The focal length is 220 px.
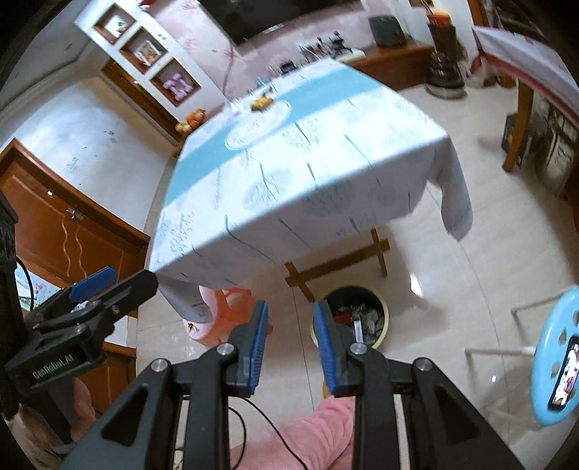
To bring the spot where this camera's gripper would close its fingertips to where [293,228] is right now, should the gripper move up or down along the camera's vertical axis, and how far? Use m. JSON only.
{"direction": "up", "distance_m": 0.071}

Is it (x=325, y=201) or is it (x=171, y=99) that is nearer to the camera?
(x=325, y=201)

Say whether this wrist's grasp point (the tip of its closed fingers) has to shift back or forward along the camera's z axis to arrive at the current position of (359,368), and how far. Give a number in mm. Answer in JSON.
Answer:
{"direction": "back", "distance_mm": 56}

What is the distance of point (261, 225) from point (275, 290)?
74.1 centimetres

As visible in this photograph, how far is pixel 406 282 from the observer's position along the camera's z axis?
2.574ft

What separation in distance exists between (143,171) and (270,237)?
2.80 m

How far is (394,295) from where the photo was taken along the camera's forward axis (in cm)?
78.8

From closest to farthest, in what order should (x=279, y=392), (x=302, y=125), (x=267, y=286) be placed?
(x=302, y=125)
(x=279, y=392)
(x=267, y=286)

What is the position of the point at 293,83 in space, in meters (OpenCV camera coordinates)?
(0.011, -0.530, 0.564)

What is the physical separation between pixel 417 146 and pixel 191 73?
1835 mm

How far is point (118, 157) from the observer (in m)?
1.88

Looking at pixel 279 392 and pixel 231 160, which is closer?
pixel 231 160

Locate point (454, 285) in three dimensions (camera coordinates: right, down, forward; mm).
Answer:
(639, 142, 679)

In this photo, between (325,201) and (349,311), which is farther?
(349,311)

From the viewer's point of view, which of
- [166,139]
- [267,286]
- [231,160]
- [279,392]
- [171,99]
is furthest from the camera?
[166,139]

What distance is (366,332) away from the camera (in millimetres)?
677

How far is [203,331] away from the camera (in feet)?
2.48

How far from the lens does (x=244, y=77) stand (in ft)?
4.63

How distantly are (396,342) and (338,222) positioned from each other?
60.1cm

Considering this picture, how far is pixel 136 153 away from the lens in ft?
7.17

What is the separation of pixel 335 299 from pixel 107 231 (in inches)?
90.21

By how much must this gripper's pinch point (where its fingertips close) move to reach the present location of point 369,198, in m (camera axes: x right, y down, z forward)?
(0.127, -0.117, 0.207)

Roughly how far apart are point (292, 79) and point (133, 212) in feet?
7.42

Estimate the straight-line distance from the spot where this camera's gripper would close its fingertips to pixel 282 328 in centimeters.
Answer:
88.3

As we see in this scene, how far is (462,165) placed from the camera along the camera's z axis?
83.9 cm

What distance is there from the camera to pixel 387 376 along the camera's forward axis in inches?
2.49

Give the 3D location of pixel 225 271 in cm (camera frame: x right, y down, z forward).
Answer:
(-14.1, 5.0, 46.7)
